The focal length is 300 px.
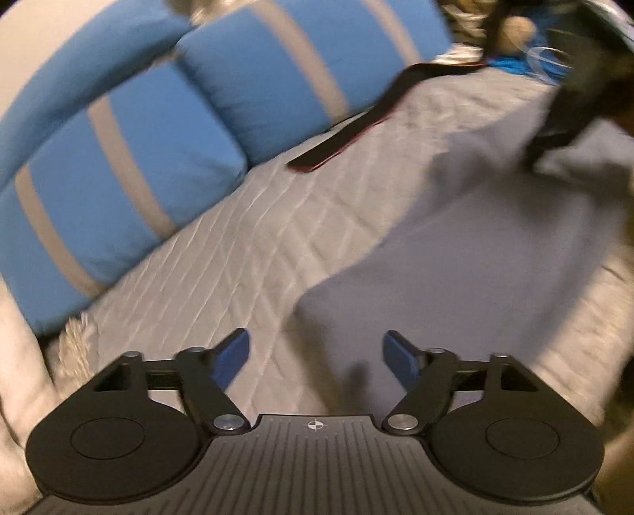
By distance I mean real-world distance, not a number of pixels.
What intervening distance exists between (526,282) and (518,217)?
0.207 ft

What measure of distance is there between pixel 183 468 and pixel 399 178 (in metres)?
0.386

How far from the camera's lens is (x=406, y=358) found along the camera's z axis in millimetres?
106

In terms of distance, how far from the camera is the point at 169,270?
452mm

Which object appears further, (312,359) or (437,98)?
(437,98)

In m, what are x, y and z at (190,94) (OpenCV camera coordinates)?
(-0.238, -0.330, 0.453)

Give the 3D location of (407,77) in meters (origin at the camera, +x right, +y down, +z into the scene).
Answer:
(0.184, -0.381, 0.479)

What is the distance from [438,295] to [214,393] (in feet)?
0.571

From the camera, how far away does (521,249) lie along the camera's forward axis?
0.629ft

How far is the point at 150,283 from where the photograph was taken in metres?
0.453

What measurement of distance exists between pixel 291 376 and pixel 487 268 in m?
0.182

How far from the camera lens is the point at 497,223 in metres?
0.213

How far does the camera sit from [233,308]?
0.327 m

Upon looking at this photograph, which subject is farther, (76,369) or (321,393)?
(76,369)

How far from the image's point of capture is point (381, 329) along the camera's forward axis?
0.202 meters

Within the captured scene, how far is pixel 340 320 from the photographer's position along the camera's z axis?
0.713 ft

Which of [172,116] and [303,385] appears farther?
[172,116]
